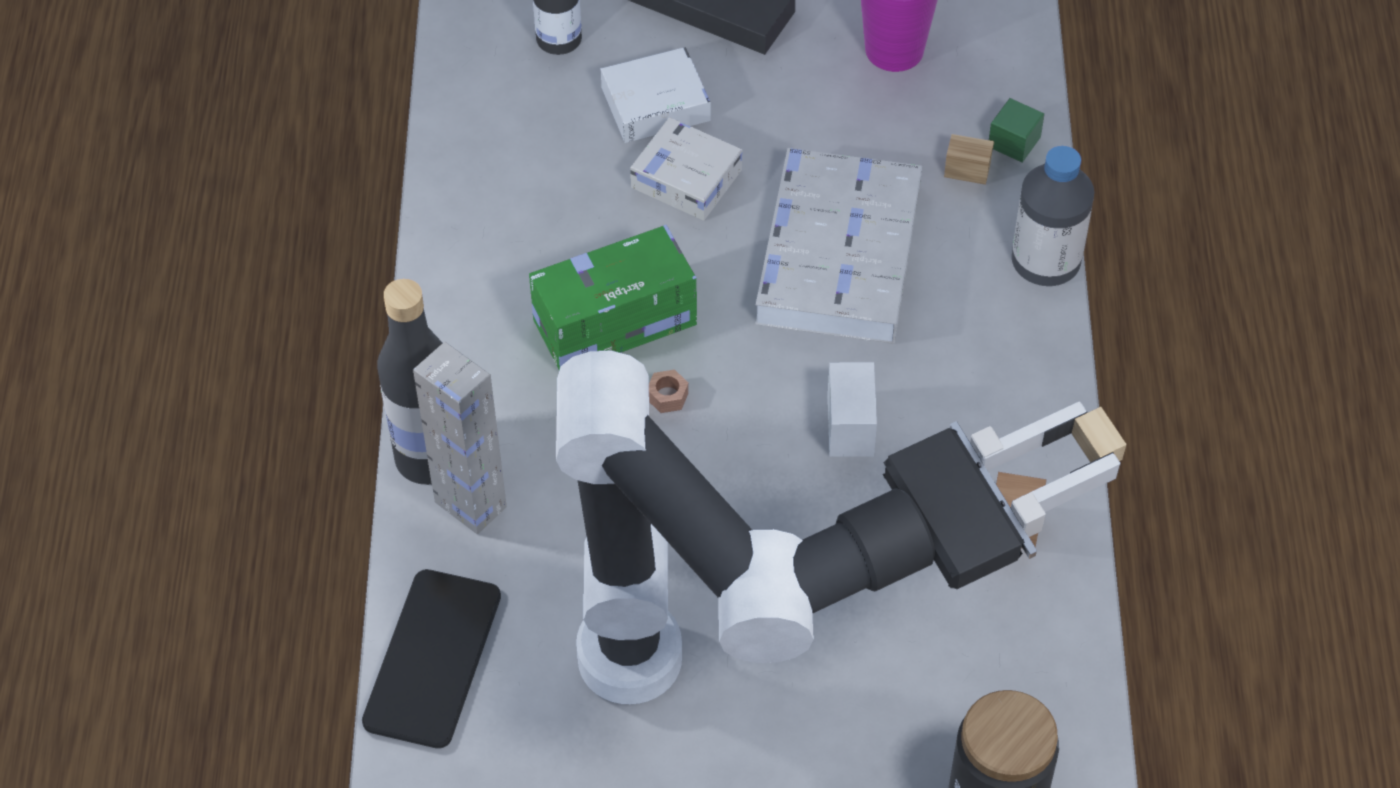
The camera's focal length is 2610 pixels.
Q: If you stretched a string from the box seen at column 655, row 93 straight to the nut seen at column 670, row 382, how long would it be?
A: Close to 0.32 m.
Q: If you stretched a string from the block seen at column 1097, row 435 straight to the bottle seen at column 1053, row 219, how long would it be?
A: Close to 0.45 m.
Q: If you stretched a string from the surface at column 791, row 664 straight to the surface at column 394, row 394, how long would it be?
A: Close to 0.39 m.
